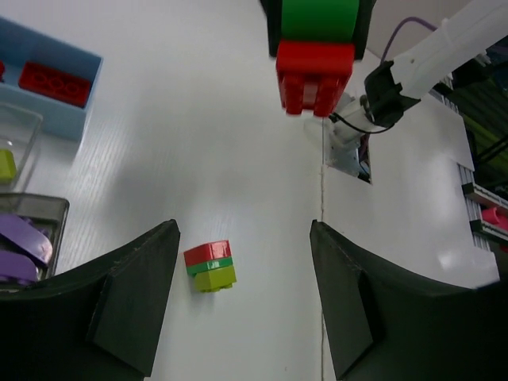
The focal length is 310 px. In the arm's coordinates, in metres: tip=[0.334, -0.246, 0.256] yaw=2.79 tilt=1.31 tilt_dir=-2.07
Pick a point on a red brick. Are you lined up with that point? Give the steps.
Red brick: at (54, 83)
Going straight down, the gripper lands at: (144, 285)
Error right in the picture ≈ -0.131 m
Error up in the picture ≈ 0.210 m
Picture right, in the arm's axes = (cos(yaw), sin(yaw)) = (cos(2.79), sin(2.79)) = (-0.939, 0.344)
Picture up, in the arm's axes = (-sin(yaw), cos(yaw)) = (-0.344, -0.939)
Move = error right × picture right + error up × picture up = -0.131 × (-0.939, 0.344) + 0.210 × (-0.344, -0.939) = (0.051, -0.242) m
Target = tip + move = (0.334, -0.246) + (0.051, -0.242) = (0.385, -0.488) m
Length of the move = √(0.051² + (-0.242)²) = 0.247 m
Lined up (within 0.02 m)? 0.247 ≥ 0.02, so no
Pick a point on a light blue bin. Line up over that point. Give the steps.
Light blue bin: at (55, 115)
Going straight down, the gripper lands at: (144, 285)
Error right in the picture ≈ -0.117 m
Error up in the picture ≈ 0.154 m
Picture right, in the arm's axes = (cos(yaw), sin(yaw)) = (cos(2.79), sin(2.79)) = (-0.939, 0.344)
Picture up, in the arm's axes = (-sin(yaw), cos(yaw)) = (-0.344, -0.939)
Move = error right × picture right + error up × picture up = -0.117 × (-0.939, 0.344) + 0.154 × (-0.344, -0.939) = (0.057, -0.185) m
Target = tip + move = (0.334, -0.246) + (0.057, -0.185) = (0.391, -0.431) m
Length of the move = √(0.057² + (-0.185)²) = 0.194 m
Lined up before moving (within 0.02 m)? 0.194 ≥ 0.02, so no
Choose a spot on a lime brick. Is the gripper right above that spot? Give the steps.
Lime brick: at (6, 165)
Going straight down, the gripper lands at: (144, 285)
Error right in the picture ≈ -0.148 m
Error up in the picture ≈ 0.102 m
Picture right, in the arm's axes = (cos(yaw), sin(yaw)) = (cos(2.79), sin(2.79)) = (-0.939, 0.344)
Picture up, in the arm's axes = (-sin(yaw), cos(yaw)) = (-0.344, -0.939)
Move = error right × picture right + error up × picture up = -0.148 × (-0.939, 0.344) + 0.102 × (-0.344, -0.939) = (0.104, -0.147) m
Target = tip + move = (0.334, -0.246) + (0.104, -0.147) = (0.438, -0.393) m
Length of the move = √(0.104² + (-0.147)²) = 0.180 m
Lined up (within 0.02 m)? 0.180 ≥ 0.02, so no
